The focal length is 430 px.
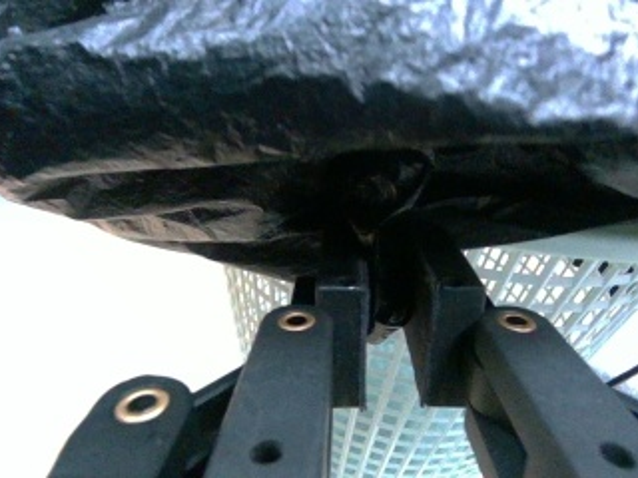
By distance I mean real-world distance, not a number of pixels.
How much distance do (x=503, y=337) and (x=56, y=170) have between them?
8.4cm

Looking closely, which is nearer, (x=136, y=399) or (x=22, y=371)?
(x=136, y=399)

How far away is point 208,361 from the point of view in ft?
1.249

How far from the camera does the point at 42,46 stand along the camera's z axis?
70 mm

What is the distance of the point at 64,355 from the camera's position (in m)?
0.369

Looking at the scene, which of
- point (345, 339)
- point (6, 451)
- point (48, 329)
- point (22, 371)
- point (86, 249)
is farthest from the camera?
point (86, 249)

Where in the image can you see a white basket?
[539, 289]

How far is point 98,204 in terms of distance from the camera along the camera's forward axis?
9.4cm

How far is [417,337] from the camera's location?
8.8 cm

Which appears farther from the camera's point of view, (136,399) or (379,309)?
(379,309)

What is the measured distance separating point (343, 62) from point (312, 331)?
42 mm

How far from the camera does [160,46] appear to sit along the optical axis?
0.219ft

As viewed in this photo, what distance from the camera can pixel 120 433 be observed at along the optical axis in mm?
56

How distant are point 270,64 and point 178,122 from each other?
0.018 meters

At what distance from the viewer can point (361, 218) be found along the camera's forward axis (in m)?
0.092

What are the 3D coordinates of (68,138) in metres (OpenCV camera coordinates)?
(-0.042, -0.017, 0.075)

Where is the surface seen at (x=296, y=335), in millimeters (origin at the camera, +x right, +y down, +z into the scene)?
(-4, 16, 71)

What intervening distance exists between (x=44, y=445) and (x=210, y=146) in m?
0.328
